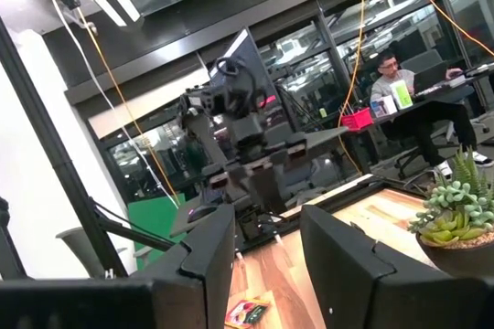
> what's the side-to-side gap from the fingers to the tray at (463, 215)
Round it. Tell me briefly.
Maybe 0.24 metres to the right.
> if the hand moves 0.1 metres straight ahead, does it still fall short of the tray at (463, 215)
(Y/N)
Y
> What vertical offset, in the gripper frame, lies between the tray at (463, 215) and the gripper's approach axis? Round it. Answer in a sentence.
Go 0.12 metres down.
